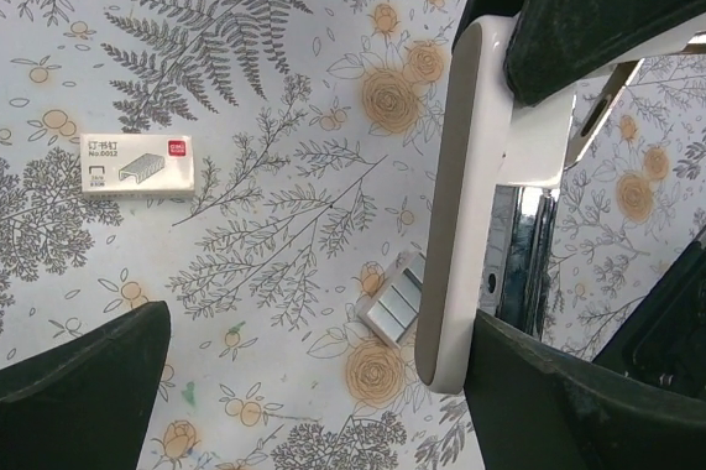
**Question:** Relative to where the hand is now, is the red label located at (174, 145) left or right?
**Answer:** Left.

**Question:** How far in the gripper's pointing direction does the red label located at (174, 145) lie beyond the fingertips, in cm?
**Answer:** 12.1 centimeters.

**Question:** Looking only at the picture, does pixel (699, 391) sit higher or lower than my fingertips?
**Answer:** Lower.

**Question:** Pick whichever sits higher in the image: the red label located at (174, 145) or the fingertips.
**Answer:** The red label located at (174, 145).

